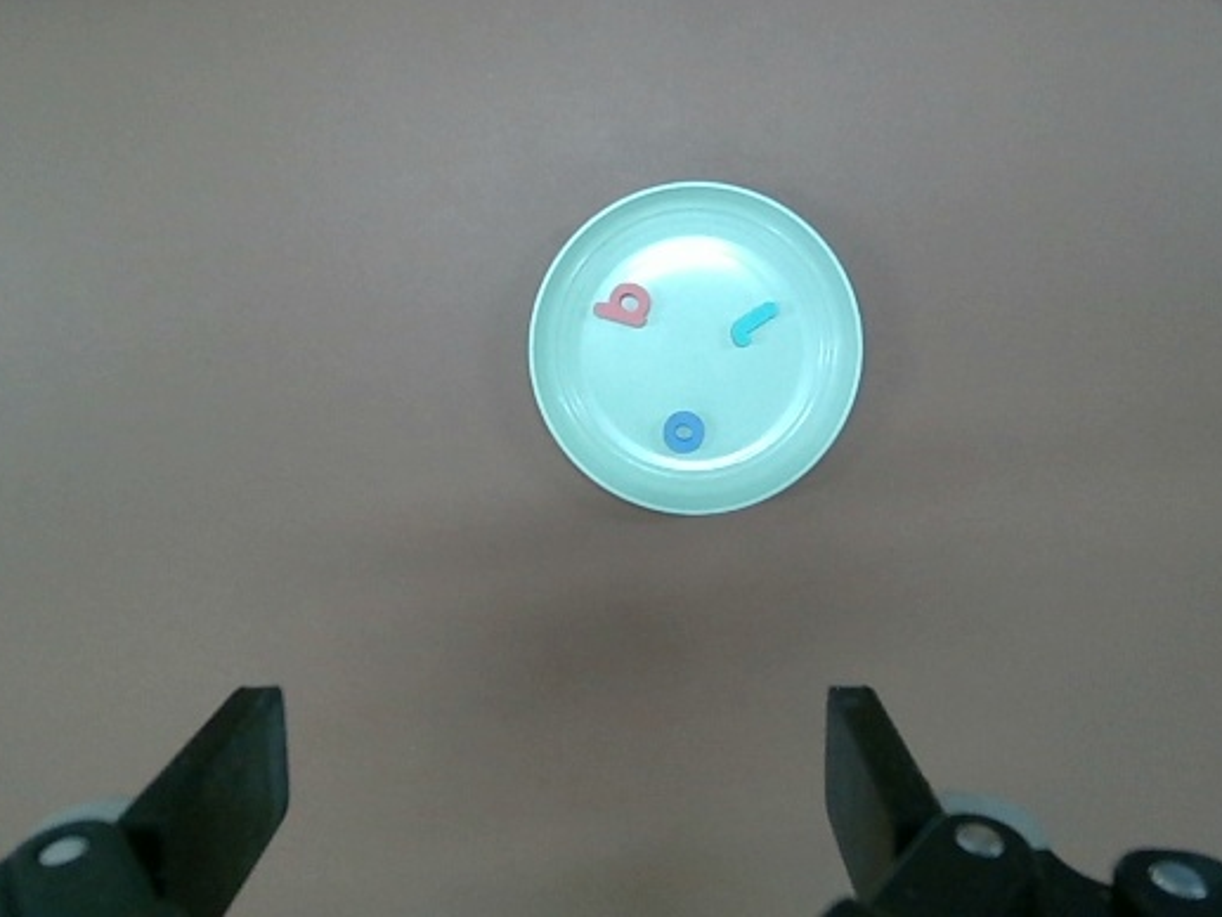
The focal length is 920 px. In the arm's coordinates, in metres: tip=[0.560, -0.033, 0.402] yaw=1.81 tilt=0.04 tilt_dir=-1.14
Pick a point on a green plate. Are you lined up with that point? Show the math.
Green plate: pixel (696, 320)
Where the gripper would land: (627, 398)
Error right in the picture ~ 0.043 m
Error up in the picture ~ 0.047 m
Picture right, in the arm's axes = (cos(yaw), sin(yaw)) = (cos(1.81), sin(1.81)) = (-0.237, 0.972)
Picture up, in the arm's axes = (-sin(yaw), cos(yaw)) = (-0.972, -0.237)
Move = error right * picture right + error up * picture up = 0.043 * (-0.237, 0.972) + 0.047 * (-0.972, -0.237) = (-0.056, 0.031) m
New position = tip + move = (0.560, -0.033) + (-0.056, 0.031) = (0.504, -0.002) m
Length of the move = sqrt((-0.056)**2 + 0.031**2) = 0.064 m
Lined up (within 0.02 m)? 0.064 >= 0.02, so no
